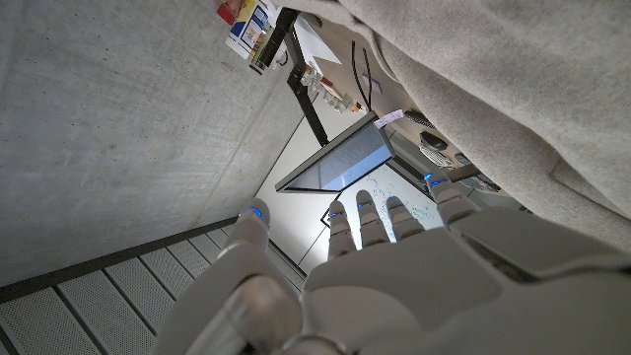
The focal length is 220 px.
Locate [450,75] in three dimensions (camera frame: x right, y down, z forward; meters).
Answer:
(0.160, -0.125, 0.263)

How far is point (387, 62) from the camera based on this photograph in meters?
0.341

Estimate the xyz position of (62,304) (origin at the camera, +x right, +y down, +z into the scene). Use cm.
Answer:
(-122.1, 51.1, 105.2)

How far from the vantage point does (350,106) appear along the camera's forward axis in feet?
5.480

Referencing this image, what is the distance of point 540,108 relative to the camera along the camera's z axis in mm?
185

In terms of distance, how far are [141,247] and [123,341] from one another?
63.5cm

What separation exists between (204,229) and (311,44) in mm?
1807

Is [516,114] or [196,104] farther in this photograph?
[196,104]

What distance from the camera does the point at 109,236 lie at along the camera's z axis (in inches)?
51.28

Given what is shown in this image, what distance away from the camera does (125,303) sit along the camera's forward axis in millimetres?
1216

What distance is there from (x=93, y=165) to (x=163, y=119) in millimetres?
350

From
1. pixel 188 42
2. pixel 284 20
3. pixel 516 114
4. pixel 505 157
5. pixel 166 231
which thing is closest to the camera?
pixel 516 114

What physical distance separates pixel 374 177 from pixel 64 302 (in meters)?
2.084

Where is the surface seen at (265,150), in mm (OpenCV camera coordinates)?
(-523, -360, 2247)

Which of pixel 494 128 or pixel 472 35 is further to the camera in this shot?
pixel 494 128

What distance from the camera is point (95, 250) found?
1275 millimetres

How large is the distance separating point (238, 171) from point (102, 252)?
104.5 centimetres

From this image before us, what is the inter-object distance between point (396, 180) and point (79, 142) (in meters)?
2.009

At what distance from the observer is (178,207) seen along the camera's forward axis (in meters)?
1.658

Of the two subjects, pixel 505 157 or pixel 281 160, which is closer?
pixel 505 157

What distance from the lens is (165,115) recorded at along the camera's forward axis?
114.0 centimetres

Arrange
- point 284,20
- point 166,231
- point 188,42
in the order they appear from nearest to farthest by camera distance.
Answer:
point 284,20 < point 188,42 < point 166,231

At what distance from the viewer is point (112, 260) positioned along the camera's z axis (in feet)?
4.441
